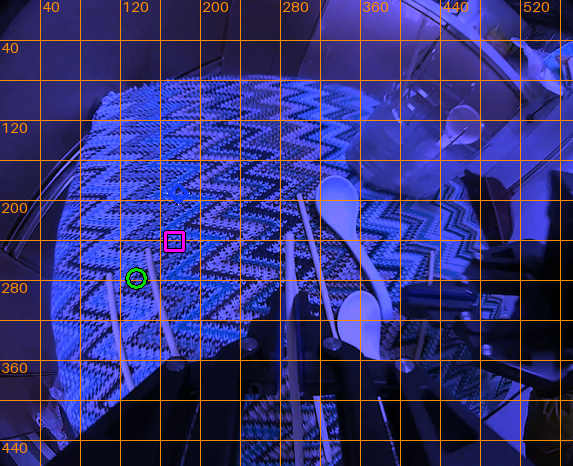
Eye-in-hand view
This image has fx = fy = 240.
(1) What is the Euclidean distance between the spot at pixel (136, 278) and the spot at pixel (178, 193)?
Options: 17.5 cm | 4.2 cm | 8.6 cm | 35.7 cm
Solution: 8.6 cm
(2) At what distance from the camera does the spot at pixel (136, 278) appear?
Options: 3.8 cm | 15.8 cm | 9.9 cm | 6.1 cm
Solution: 15.8 cm
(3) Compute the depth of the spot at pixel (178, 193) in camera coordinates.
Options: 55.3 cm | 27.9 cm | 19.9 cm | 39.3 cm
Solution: 19.9 cm
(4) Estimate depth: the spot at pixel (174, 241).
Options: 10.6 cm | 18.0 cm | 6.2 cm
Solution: 18.0 cm
